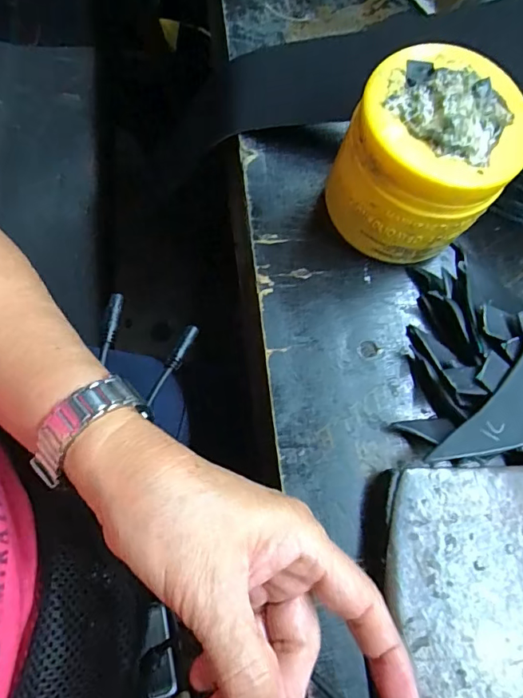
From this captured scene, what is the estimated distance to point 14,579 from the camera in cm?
24.0

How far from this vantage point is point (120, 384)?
0.222 m

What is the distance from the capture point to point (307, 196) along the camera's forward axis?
0.336 metres

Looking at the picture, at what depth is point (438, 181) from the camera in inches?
9.40

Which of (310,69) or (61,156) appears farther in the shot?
(61,156)

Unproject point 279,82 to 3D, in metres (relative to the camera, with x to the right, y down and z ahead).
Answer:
(0.014, -0.208, 0.370)

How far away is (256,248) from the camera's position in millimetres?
319

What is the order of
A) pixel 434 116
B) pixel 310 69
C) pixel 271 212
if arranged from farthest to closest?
1. pixel 310 69
2. pixel 271 212
3. pixel 434 116

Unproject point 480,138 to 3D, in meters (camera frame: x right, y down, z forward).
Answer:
(0.112, -0.107, 0.242)

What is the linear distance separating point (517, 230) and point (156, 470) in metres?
0.304

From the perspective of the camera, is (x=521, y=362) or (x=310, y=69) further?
(x=310, y=69)

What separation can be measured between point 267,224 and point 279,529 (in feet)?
0.659

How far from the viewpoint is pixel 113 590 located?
0.967ft

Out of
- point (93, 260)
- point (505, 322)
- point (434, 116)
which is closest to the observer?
point (434, 116)

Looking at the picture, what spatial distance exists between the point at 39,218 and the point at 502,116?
48.9 centimetres

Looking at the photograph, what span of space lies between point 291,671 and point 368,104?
266 millimetres

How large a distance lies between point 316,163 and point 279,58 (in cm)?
8.6

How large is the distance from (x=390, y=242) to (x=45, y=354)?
0.202m

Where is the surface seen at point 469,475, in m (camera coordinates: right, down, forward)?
(0.117, 0.071, 0.274)

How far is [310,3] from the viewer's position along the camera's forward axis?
38.2cm

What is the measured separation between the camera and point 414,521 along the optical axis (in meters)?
0.265

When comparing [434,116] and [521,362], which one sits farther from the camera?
[521,362]

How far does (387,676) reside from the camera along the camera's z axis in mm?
197
